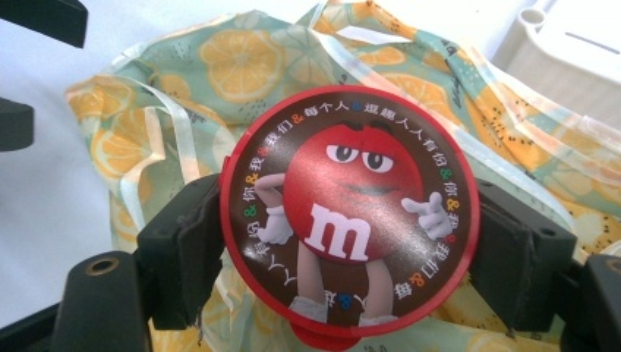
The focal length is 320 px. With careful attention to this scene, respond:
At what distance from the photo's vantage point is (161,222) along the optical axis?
0.232 ft

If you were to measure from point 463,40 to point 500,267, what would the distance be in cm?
13.3

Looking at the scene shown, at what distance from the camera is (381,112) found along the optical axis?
88 mm

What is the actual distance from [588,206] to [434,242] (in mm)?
122

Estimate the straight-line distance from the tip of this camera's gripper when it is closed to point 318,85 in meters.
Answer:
0.082

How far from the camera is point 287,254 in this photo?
78mm

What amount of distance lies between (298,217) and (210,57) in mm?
142

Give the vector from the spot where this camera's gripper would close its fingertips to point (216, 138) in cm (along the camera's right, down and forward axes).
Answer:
(-5.4, -2.4, 4.1)

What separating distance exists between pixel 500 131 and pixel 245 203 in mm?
141

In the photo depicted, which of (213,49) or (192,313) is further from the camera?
(213,49)

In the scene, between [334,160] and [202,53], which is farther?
[202,53]

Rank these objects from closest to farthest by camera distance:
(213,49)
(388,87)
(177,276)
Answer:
(177,276), (388,87), (213,49)

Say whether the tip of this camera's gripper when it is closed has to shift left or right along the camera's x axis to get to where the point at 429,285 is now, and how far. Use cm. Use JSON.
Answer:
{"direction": "right", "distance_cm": 2.0}

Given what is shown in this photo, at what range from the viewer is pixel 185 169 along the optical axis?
148mm

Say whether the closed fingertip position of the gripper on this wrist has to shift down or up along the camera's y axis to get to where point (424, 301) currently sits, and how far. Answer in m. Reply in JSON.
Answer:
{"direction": "down", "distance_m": 0.023}

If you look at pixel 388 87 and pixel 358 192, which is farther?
pixel 388 87

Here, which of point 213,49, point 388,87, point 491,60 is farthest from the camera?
point 491,60

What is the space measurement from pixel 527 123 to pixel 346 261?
0.468 feet

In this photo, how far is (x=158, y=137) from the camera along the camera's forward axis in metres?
0.151

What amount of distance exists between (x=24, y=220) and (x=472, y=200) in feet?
0.839

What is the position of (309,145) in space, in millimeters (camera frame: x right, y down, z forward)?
(0, -8, 85)

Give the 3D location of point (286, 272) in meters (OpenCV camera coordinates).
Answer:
(-0.006, 0.023, 0.076)

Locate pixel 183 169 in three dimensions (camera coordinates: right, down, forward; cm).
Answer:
(-5.9, -0.3, 14.8)

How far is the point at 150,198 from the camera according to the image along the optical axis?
0.488 ft

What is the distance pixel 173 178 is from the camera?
0.153 meters

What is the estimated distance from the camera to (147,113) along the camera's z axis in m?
0.150

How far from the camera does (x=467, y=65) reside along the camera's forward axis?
0.160 m
